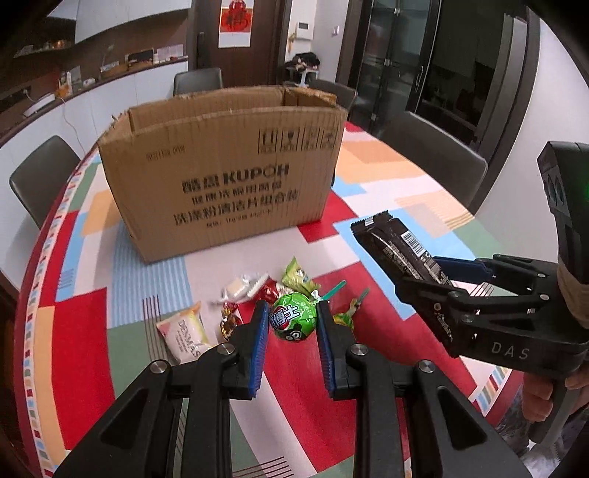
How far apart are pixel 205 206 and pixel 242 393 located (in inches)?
7.10

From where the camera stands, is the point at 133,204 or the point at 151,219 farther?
the point at 151,219

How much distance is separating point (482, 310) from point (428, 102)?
379.2 centimetres

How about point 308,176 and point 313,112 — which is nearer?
point 313,112

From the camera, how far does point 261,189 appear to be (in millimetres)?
219

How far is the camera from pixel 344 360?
72 millimetres

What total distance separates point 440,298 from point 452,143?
25.55 inches

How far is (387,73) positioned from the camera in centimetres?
122.2

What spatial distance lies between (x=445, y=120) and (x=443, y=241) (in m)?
3.34

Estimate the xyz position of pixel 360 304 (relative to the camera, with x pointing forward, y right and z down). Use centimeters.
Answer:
(22.5, 7.2, 5.7)

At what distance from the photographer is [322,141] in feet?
0.67

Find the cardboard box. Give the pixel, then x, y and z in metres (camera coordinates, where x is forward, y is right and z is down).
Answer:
(224, 176), at (0.190, -0.061, -0.066)

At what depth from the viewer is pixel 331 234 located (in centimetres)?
29.0

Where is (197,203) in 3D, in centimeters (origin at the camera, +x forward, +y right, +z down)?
(19.9, -8.9, -4.4)

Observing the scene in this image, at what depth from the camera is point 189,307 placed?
20.2 centimetres

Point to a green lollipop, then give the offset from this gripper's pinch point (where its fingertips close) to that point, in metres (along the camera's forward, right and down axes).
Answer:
[293,321], offset (-0.027, 0.001, -0.001)

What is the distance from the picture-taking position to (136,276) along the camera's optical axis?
214 mm

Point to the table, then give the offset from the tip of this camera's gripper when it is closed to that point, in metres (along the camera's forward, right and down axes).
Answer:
(405, 172), offset (0.326, 0.262, -0.215)

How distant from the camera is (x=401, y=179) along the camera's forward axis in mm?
430

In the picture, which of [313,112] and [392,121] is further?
[392,121]
